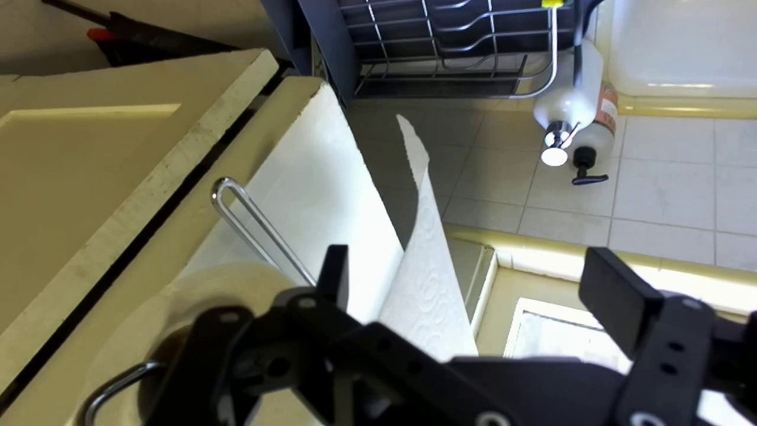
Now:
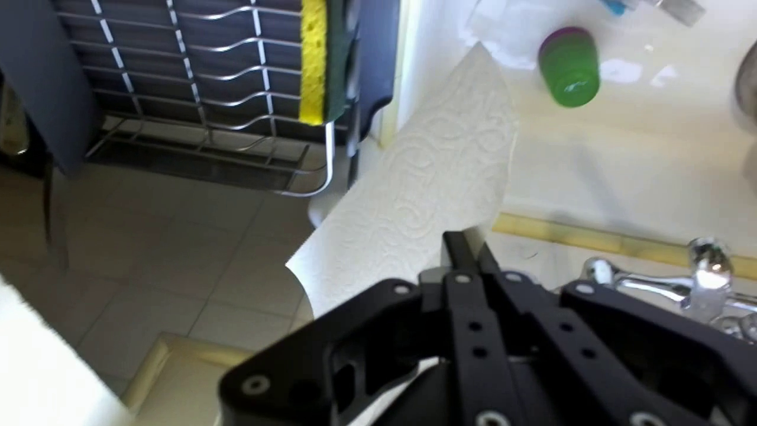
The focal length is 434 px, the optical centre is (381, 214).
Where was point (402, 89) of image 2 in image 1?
out of view
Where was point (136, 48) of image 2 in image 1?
[384, 2]
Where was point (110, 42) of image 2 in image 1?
[367, 2]
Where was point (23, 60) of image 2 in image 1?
[321, 24]
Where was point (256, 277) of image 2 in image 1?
[486, 179]
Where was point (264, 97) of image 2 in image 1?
[487, 17]
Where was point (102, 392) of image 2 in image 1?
[396, 248]
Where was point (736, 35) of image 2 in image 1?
out of view
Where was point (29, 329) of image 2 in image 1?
[366, 186]
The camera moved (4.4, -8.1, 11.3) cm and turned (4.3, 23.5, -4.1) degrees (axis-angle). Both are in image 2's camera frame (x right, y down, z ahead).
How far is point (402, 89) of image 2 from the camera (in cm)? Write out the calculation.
Same point in image 1: out of view, so can't triangulate
Estimated depth ≈ 51.8 cm
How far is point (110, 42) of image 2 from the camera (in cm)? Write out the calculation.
Same point in image 1: (367, 2)
Lens distortion: small
Without the rotation = (367, 2) rotated by (-4.3, -23.5, 4.1) degrees = (195, 16)
Shift in x = 195 - 110 = 85 px
Pixels from centre = 195 - 381 = -186 px
Depth = (focal length * move right - pixels from centre * move ahead) / shift = (434 * 4.4 - (-186) * 11.3) / 85 = (1909.6 - (-2101.8)) / 85 = 4011.4 / 85 = 47.2 cm
